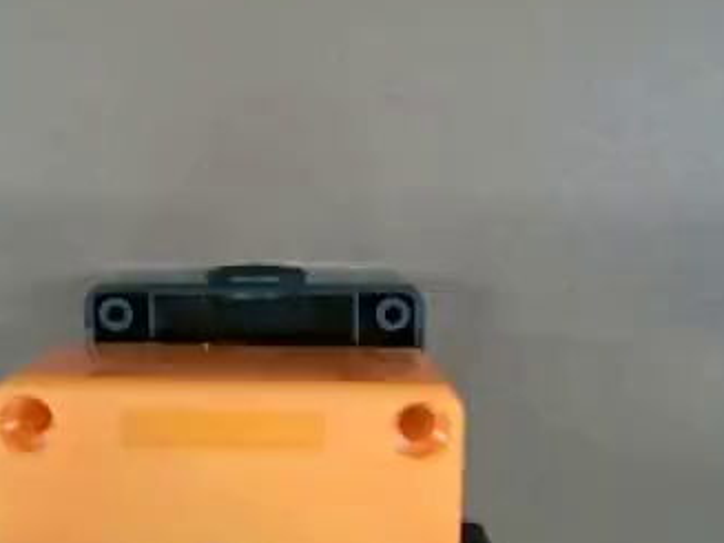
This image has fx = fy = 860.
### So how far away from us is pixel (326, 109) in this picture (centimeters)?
Maybe 20.2 cm.

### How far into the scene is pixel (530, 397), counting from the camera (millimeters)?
212 mm or so.

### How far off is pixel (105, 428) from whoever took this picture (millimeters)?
121 mm from the camera.

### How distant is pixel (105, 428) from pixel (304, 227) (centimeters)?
About 9.2 cm apart.

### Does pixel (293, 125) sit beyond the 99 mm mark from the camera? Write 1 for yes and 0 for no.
1

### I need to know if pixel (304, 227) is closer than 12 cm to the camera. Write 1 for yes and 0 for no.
0

